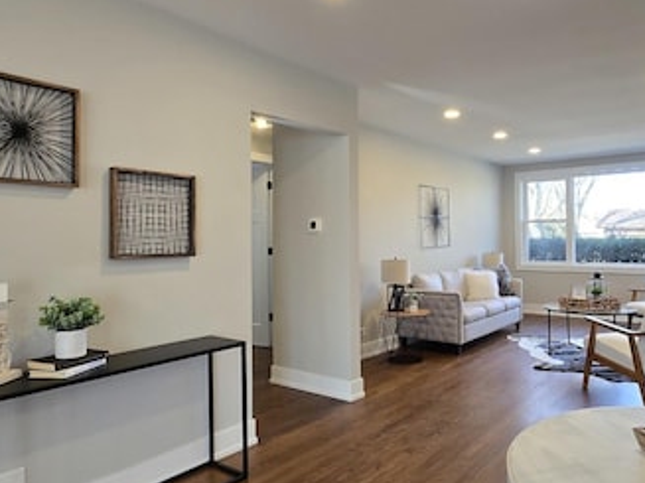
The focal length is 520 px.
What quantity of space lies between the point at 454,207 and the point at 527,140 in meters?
1.44

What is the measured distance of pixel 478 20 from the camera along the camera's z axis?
2.80m

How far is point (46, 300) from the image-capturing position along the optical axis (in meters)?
2.50

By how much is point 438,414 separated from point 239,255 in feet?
5.93

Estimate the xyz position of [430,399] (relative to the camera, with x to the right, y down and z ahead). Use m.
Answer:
(0.86, 1.23, 4.06)

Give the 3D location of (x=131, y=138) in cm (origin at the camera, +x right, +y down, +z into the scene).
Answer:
(-96, -53, 278)

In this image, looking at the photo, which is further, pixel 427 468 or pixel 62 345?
pixel 427 468

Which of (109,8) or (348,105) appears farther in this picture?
(348,105)

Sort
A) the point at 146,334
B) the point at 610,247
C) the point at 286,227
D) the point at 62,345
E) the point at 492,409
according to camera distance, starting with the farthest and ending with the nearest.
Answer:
the point at 610,247, the point at 286,227, the point at 492,409, the point at 146,334, the point at 62,345

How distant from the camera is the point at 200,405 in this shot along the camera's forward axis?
121 inches

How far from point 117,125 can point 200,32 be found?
0.78 m

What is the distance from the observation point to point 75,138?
2.56m

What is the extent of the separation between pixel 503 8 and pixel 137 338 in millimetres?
2569

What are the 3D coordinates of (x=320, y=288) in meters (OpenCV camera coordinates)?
(0.01, 0.38, 4.27)

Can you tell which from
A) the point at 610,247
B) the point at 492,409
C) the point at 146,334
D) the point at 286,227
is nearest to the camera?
the point at 146,334

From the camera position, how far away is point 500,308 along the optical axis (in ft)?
20.5

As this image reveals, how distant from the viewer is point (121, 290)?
2.76 meters

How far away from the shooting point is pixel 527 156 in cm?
770

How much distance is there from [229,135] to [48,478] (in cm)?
196

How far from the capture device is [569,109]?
4726 millimetres

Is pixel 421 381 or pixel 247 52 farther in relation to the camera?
pixel 421 381

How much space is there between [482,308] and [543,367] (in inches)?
46.8

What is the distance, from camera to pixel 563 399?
3936 millimetres
